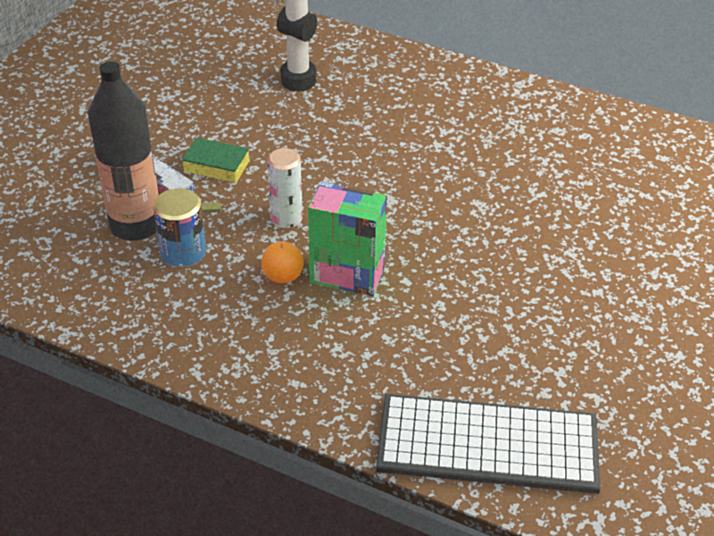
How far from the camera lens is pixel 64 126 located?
6.857 ft

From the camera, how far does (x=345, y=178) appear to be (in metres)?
1.994

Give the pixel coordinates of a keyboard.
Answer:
[489,443]

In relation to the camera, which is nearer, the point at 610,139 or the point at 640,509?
the point at 640,509

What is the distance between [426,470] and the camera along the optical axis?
1.537 metres

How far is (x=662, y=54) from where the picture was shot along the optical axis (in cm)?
380.0

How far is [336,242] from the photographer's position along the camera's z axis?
173.0cm

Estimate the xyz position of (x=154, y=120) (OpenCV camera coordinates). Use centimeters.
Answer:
(-37.4, -27.3, 210.7)

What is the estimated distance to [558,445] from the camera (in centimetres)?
156.6

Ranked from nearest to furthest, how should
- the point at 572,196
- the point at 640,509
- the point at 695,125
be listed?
1. the point at 640,509
2. the point at 572,196
3. the point at 695,125

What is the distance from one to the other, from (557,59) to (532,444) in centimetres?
243.0

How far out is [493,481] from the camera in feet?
5.036

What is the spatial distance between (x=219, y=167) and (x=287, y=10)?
333 mm

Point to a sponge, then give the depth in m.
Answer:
[216,160], 1.977 m

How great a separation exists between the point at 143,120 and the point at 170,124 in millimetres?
362

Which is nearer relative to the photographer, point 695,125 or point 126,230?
point 126,230

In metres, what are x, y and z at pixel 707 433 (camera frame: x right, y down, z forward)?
(0.494, 0.233, 1.604)

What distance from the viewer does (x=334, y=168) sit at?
2.013 m

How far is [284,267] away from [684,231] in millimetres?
677
